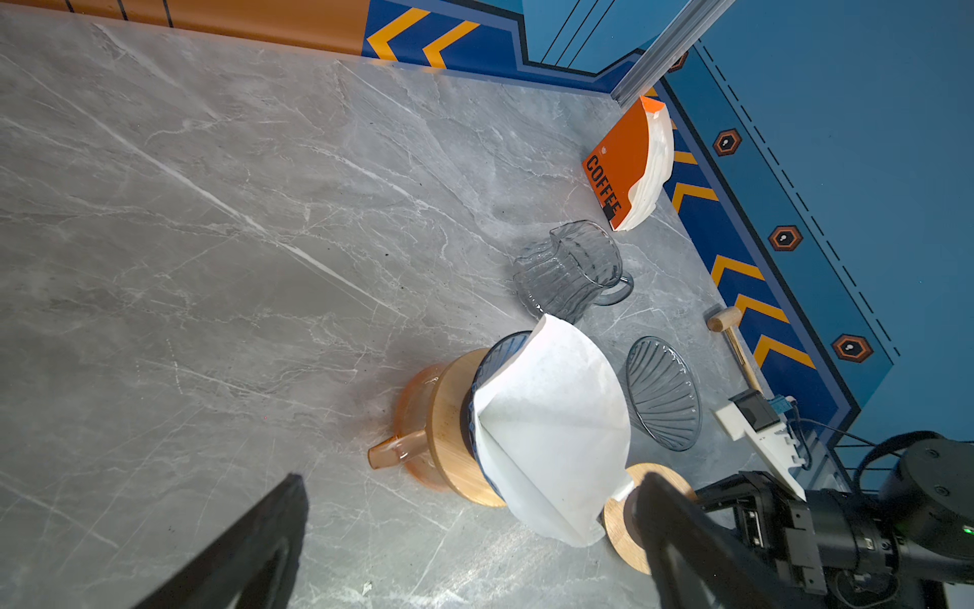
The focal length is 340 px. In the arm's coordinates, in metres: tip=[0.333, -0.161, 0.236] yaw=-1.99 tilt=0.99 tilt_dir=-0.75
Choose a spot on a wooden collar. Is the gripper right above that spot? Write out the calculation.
Wooden collar: pixel (448, 421)
Where the gripper would land: (349, 482)
Error right in the image: about 0.042 m
Error up in the image: about 0.034 m
Image right, in the arm's axes = (cos(yaw), sin(yaw)) = (cos(-1.99), sin(-1.99)) = (-0.407, -0.913)
Image up, in the arm's axes = (-sin(yaw), cos(yaw)) = (0.913, -0.407)
Move = error right * image right + error up * image up = 0.042 * (-0.407, -0.913) + 0.034 * (0.913, -0.407) = (0.014, -0.052) m
Target = tip + move = (0.333, -0.161) + (0.014, -0.052) = (0.347, -0.213) m
Distance to move = sqrt(0.014^2 + (-0.052)^2) = 0.054 m
Lined up (within 0.02 m)? 0.054 >= 0.02, so no
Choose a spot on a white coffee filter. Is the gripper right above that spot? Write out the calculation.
White coffee filter: pixel (553, 432)
Where the gripper would land: (349, 482)
Error right in the image: about 0.105 m
Error up in the image: about 0.027 m
Image right, in the arm's axes = (cos(yaw), sin(yaw)) = (cos(-1.99), sin(-1.99)) = (-0.407, -0.913)
Image up, in the arm's axes = (-sin(yaw), cos(yaw)) = (0.913, -0.407)
Move = error right * image right + error up * image up = 0.105 * (-0.407, -0.913) + 0.027 * (0.913, -0.407) = (-0.018, -0.107) m
Target = tip + move = (0.333, -0.161) + (-0.018, -0.107) = (0.315, -0.268) m
Distance to move = sqrt((-0.018)^2 + (-0.107)^2) = 0.109 m
Lined up (within 0.02 m)? 0.109 >= 0.02, so no
